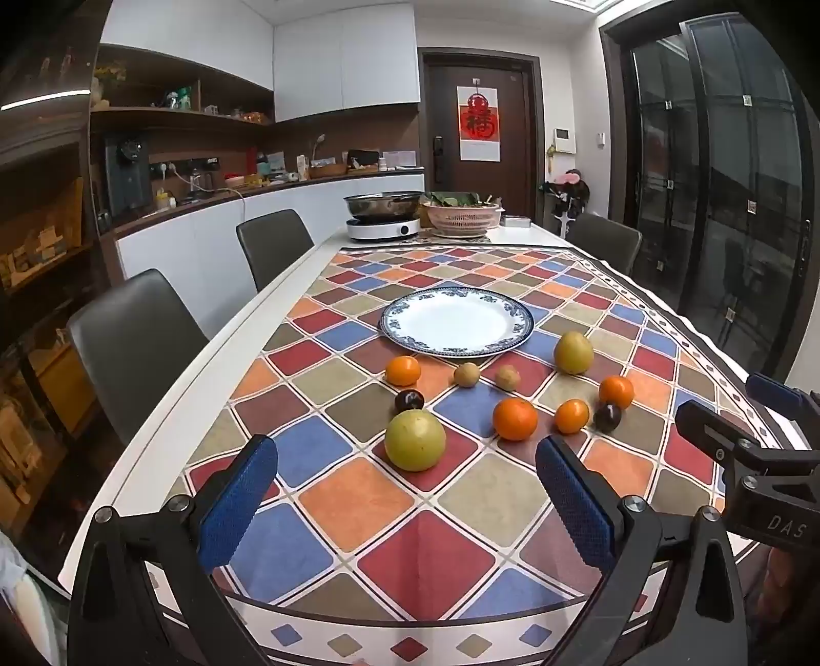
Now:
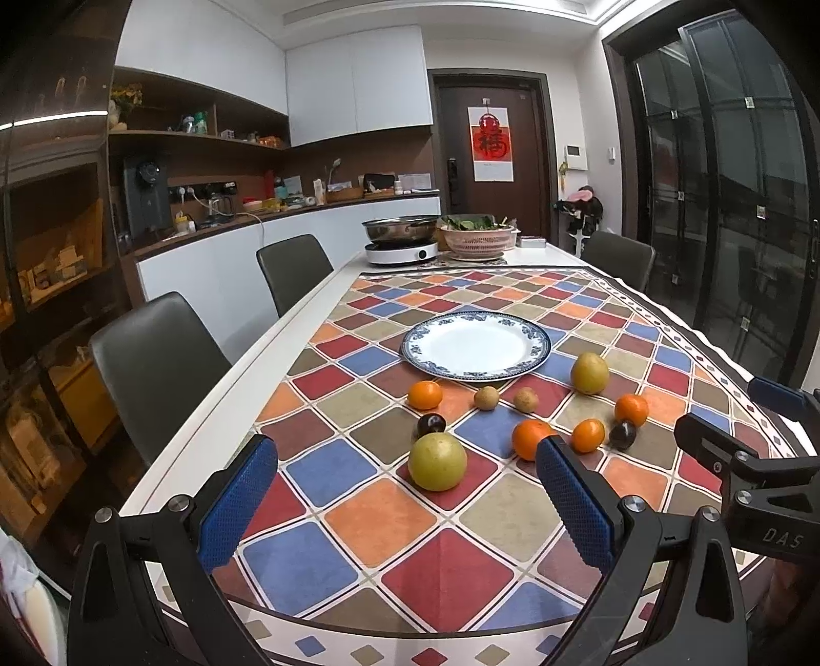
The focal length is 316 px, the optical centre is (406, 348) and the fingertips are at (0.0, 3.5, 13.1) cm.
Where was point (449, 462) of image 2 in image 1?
[427, 441]
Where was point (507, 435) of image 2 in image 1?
[488, 413]
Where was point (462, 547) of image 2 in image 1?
[441, 530]
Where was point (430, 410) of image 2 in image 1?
[408, 386]
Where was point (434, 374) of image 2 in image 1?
[413, 349]
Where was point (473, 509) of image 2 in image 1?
[452, 490]
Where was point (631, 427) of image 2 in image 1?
[616, 409]
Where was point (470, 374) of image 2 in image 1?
[450, 350]
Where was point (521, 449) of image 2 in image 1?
[502, 428]
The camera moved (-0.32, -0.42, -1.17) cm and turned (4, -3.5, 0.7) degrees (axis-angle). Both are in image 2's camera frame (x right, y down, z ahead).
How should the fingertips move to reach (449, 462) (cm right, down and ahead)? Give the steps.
Match in image 1: (427, 441)
Lens distortion: small
Corrected for the turn = (427, 441) rotated by (-4, 3.5, -0.7) degrees = (449, 466)
Parallax in y = 466 − 462 = 4 px, too small to triangulate
Depth by eye ≈ 23.4 cm
Right of the camera ≈ 3.4 cm
Down from the camera ≈ 8.9 cm
From the fingertips = (right, down, depth) − fingertips = (3.4, 8.9, 23.4) − (0.0, 3.5, 13.1) = (3.4, 5.4, 10.3) cm
Is that point where the fingertips would close? no
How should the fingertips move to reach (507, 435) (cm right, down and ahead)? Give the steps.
Match in image 1: (488, 413)
Lens distortion: small
Corrected for the turn = (488, 413) rotated by (-4, 3.5, -0.7) degrees = (512, 437)
Parallax in x = 512 − 507 = 5 px, too small to triangulate
Depth by eye ≈ 29.7 cm
Right of the camera ≈ 10.1 cm
Down from the camera ≈ 8.7 cm
From the fingertips = (right, down, depth) − fingertips = (10.1, 8.7, 29.7) − (0.0, 3.5, 13.1) = (10.1, 5.2, 16.6) cm
Is that point where the fingertips would close? no
